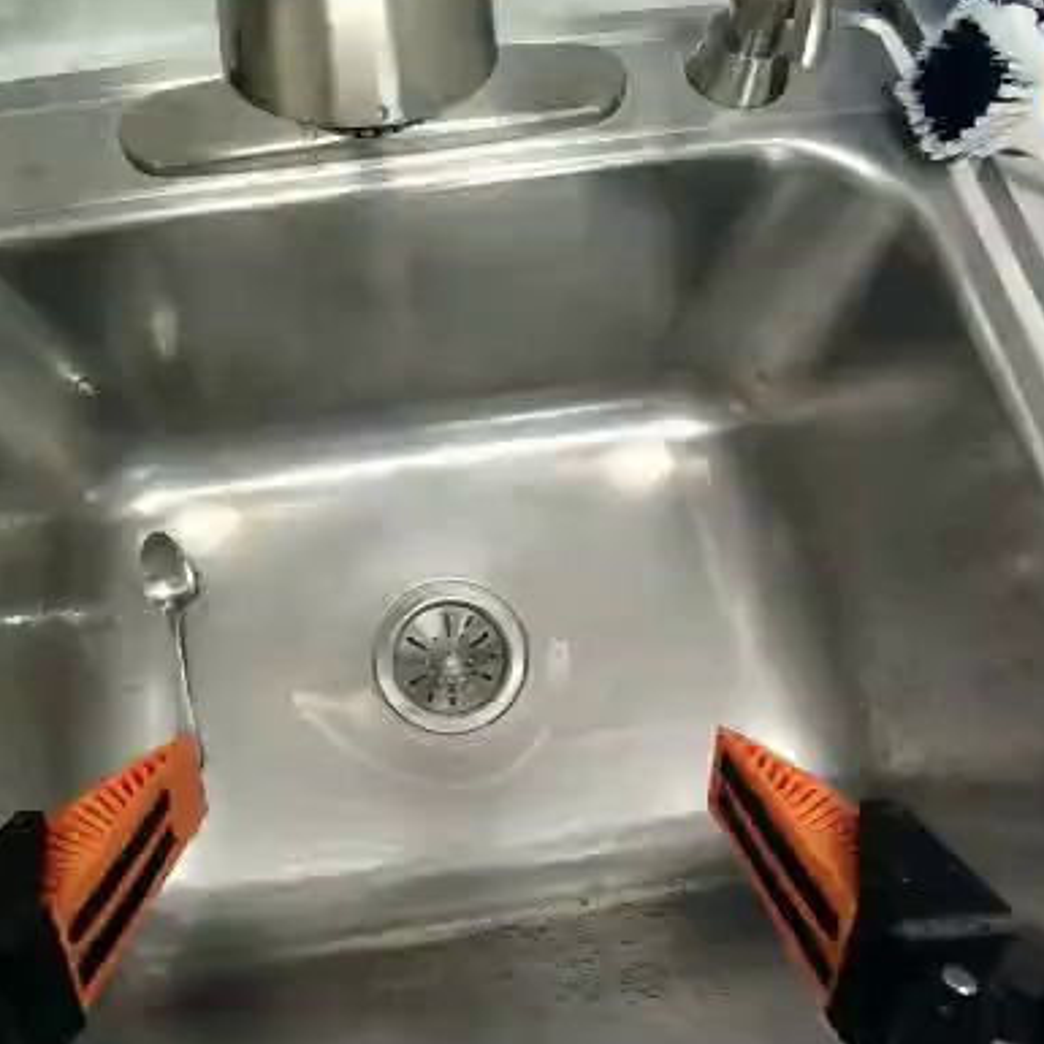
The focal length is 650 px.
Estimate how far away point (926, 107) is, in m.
0.317
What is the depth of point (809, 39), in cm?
27.4
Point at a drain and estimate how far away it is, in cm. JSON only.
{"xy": [454, 646], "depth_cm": 48.6}
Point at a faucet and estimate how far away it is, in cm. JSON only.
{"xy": [771, 28], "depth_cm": 31.1}
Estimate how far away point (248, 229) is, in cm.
33.9
